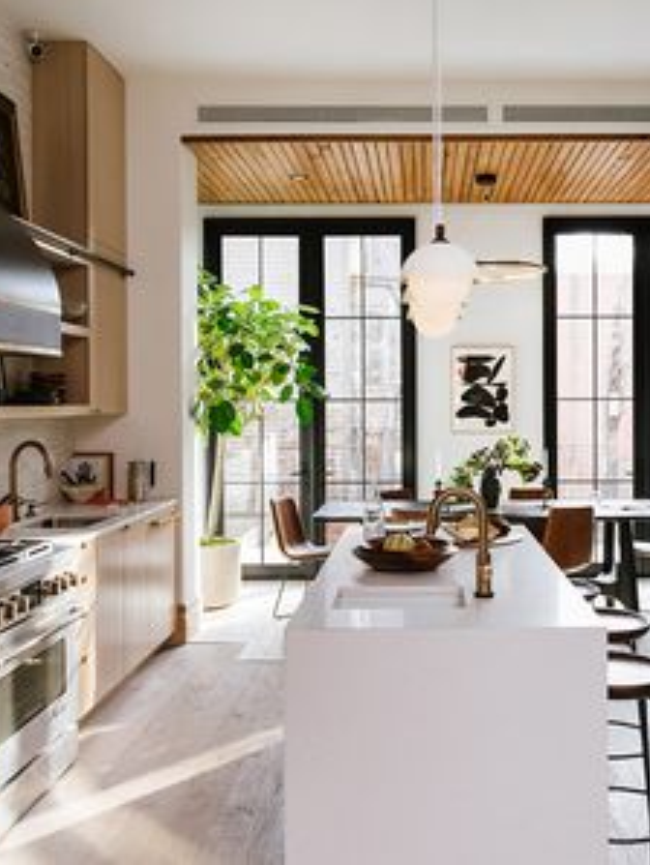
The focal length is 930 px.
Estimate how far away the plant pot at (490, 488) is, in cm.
464.1
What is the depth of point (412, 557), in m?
3.033
